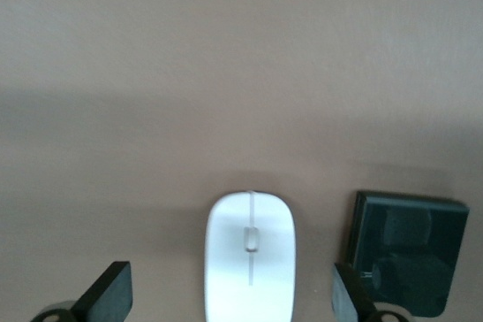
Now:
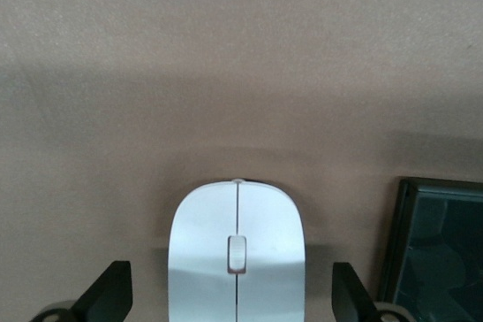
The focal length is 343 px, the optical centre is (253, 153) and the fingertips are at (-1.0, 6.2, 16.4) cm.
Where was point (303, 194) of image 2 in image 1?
[293, 201]
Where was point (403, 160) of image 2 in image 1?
[359, 178]
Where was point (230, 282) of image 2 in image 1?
[247, 258]
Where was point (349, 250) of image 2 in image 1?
[323, 241]
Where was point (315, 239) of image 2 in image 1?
[301, 232]
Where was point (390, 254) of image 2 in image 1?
[351, 244]
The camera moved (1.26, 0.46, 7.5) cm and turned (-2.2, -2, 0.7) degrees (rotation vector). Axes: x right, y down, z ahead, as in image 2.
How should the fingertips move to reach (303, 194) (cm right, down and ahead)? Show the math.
Same point in image 1: (293, 201)
Lens distortion: small
With the camera's turn undone = (293, 201) rotated by (2.2, 2, -0.7) degrees = (305, 187)
Parallax in y = 187 - 194 = -7 px, too small to triangulate
Depth ≈ 15.0 cm
Right of the camera = (x - centre x) · depth / focal length = (303 - 253) · 15.0 / 343 = 2.2 cm
Down from the camera = (y - centre y) · depth / focal length = (194 - 153) · 15.0 / 343 = 1.8 cm
From the fingertips = (right, down, depth) - fingertips = (2.2, 1.8, 15.0) - (-1.0, 6.2, 16.4) = (3.2, -4.4, -1.4) cm
Would closing now pinch that exact spot? no
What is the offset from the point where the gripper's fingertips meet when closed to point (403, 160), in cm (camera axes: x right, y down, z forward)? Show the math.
Same point in image 1: (359, 178)
Lens distortion: small
With the camera's turn undone = (359, 178) rotated by (2.2, 2, -0.7) degrees = (372, 164)
Parallax in x = 372 - 403 = -31 px
Pixels from centre = 372 - 253 = 119 px
Depth = (focal length · move right - pixels from centre · move ahead) / parallax = (343 · 1.26 - 119 · 7.5) / (-31) = (432.18 - 892.5) / (-31) = -460.32 / (-31) = 14.8 cm
Right of the camera = (x - centre x) · depth / focal length = (403 - 253) · 14.8 / 343 = 6.5 cm
Down from the camera = (y - centre y) · depth / focal length = (160 - 153) · 14.8 / 343 = 0.3 cm
From the fingertips = (right, down, depth) - fingertips = (6.5, 0.3, 14.8) - (-1.0, 6.2, 16.4) = (7.5, -5.9, -1.6) cm
Would closing now pinch that exact spot? no
